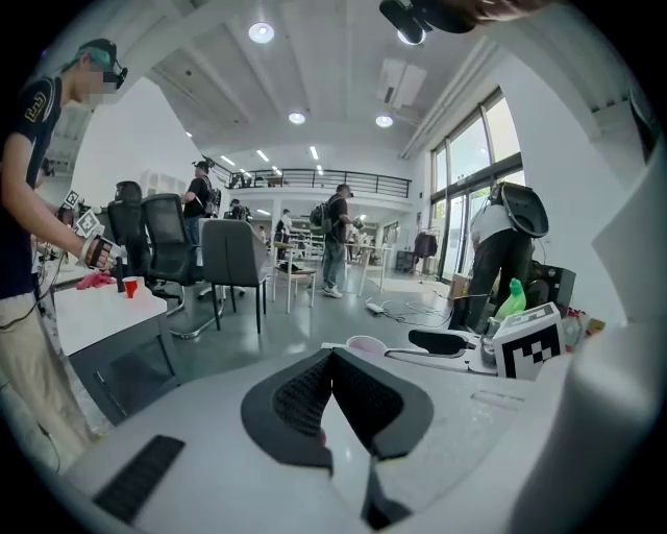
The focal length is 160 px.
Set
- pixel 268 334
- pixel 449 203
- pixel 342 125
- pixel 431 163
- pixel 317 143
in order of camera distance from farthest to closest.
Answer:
pixel 317 143, pixel 342 125, pixel 431 163, pixel 449 203, pixel 268 334

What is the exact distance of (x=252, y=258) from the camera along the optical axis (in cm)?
89.3

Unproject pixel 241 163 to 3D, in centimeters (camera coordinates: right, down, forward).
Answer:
(-404.2, -469.1, 566.8)

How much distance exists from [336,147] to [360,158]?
3.356 feet

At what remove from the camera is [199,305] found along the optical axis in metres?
1.33

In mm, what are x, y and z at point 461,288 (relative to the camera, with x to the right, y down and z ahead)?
(2107, 329, 2134)

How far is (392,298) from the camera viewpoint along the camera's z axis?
2.26 metres

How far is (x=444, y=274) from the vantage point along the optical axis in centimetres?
368.6

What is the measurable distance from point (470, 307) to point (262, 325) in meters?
1.37

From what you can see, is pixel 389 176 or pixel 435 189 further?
pixel 389 176

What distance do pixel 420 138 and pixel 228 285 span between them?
620.6cm

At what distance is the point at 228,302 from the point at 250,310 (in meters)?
0.32

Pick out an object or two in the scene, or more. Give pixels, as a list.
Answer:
- cup (365, 343)

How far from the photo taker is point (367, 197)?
17.565ft

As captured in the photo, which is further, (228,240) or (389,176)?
(389,176)

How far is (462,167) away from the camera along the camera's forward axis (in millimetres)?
2881

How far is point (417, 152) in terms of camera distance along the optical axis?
455.8 cm

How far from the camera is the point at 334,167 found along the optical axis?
5.63 m
